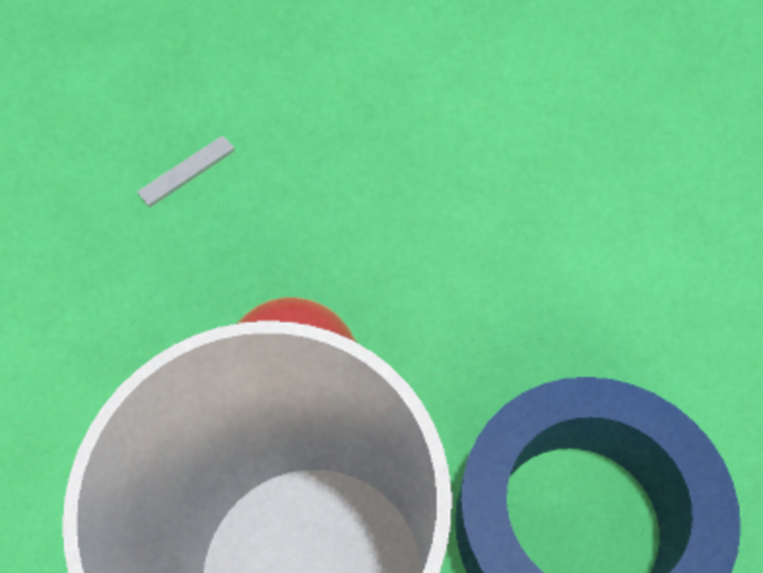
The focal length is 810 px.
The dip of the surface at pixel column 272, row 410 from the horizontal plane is 90°.
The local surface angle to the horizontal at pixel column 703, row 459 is 0°.
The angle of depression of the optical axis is 62°.
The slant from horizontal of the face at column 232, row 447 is 89°.
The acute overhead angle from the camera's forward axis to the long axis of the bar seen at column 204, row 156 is 53°.
